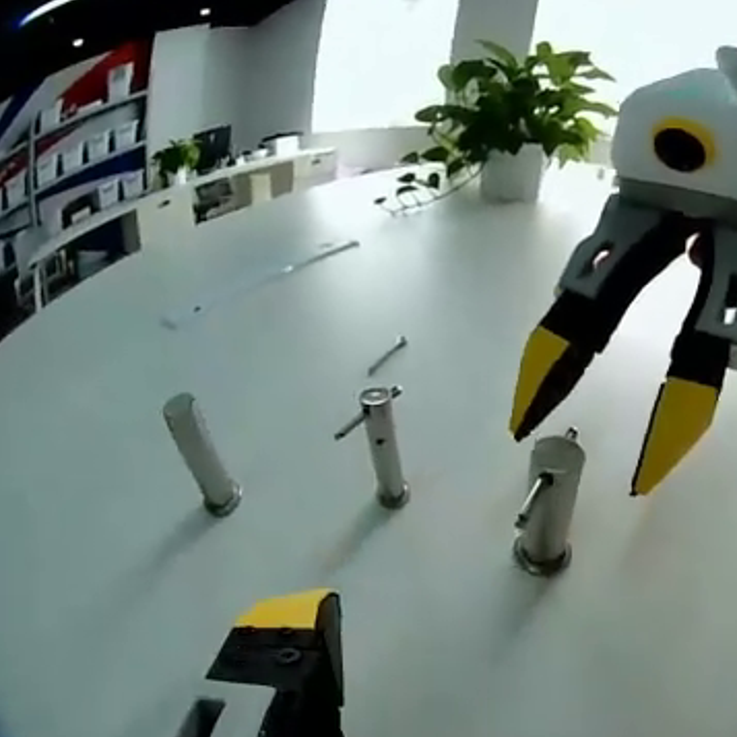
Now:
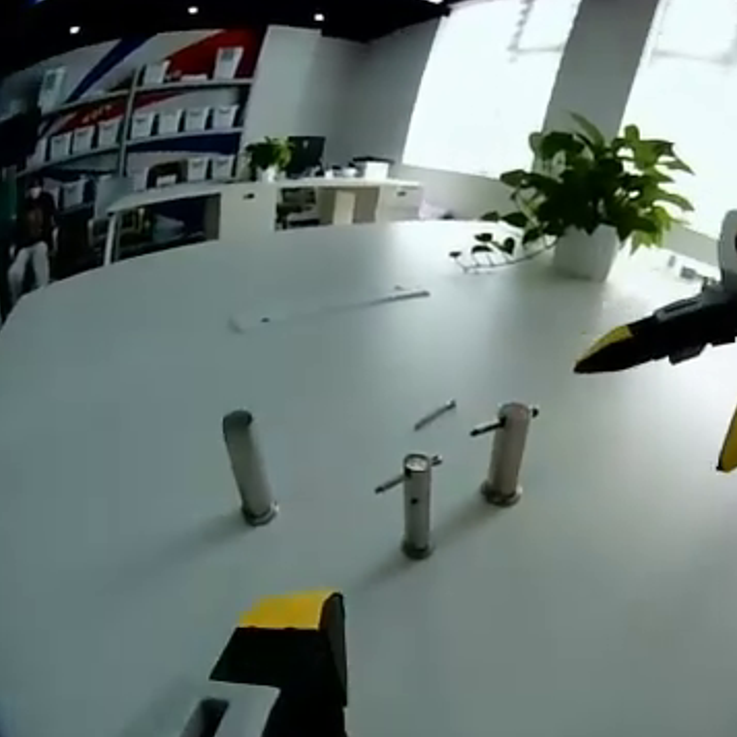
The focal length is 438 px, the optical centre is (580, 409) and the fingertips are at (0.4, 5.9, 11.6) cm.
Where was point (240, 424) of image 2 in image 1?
[184, 411]
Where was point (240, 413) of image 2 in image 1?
[181, 398]
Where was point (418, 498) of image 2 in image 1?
[383, 438]
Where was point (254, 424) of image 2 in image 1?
[196, 404]
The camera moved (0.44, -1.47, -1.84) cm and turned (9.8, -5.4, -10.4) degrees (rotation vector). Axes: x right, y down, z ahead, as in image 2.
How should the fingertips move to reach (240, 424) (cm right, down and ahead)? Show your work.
Same point in image 1: (184, 411)
Lens distortion: too large to triangulate
Depth ~ 17.3 cm
Right of the camera ~ -17.3 cm
Down from the camera ~ 0.7 cm
Offset = (right, down, depth) - fingertips = (-17.3, 0.7, 17.3) - (0.4, 5.9, 11.6) = (-17.7, -5.2, 5.7) cm
Is that point where the fingertips would close? no
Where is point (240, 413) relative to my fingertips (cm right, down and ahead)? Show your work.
Same point in image 1: (181, 398)
Lens distortion: too large to triangulate
Depth ~ 17.9 cm
Right of the camera ~ -17.9 cm
Down from the camera ~ 0.2 cm
Offset = (right, down, depth) - fingertips = (-17.9, 0.2, 17.9) - (0.4, 5.9, 11.6) = (-18.3, -5.7, 6.3) cm
Is that point where the fingertips would close? no
